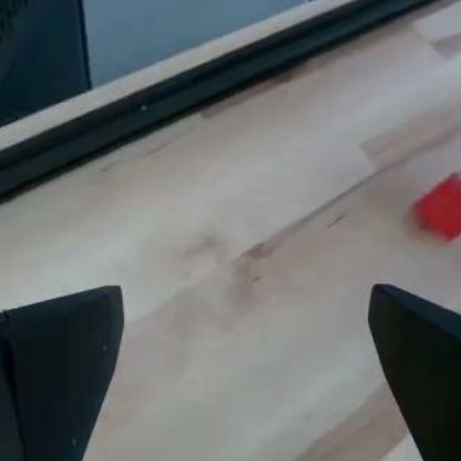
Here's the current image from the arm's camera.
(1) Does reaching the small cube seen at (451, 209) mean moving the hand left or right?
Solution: Right, that's it.
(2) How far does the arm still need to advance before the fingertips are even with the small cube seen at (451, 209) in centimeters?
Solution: 16.5 cm along the approach axis.
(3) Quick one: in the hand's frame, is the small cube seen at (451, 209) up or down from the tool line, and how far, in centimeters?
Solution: It's 2.8 cm down.
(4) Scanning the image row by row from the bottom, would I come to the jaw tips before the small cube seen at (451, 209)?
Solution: Yes.
